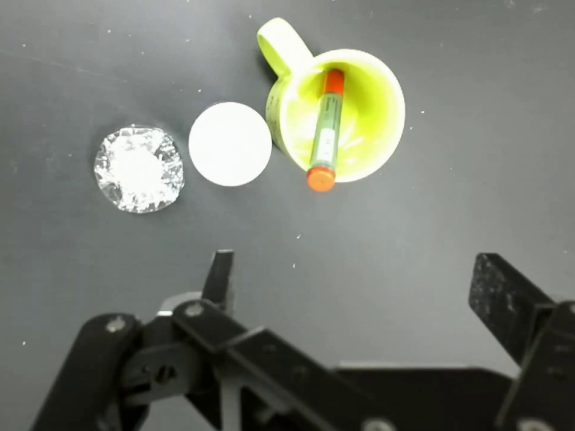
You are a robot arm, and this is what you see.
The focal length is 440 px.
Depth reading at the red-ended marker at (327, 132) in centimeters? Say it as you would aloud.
Thirty centimetres

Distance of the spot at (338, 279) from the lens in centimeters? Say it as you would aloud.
Forty-three centimetres

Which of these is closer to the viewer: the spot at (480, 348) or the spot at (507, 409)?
The spot at (507, 409)

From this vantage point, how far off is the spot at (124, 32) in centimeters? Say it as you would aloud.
Thirty-five centimetres

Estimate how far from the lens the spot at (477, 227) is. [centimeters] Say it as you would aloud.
Forty-four centimetres

